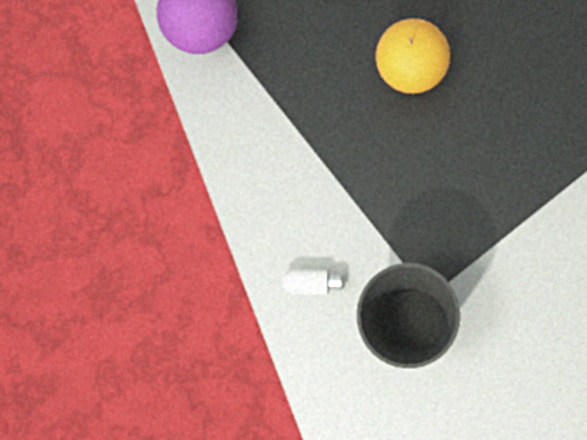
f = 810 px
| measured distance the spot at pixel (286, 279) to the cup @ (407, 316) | 0.106 m |
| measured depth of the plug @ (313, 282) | 0.676 m |
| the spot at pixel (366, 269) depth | 0.691 m |
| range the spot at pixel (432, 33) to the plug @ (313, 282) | 0.230 m |
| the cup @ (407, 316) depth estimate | 0.672 m |
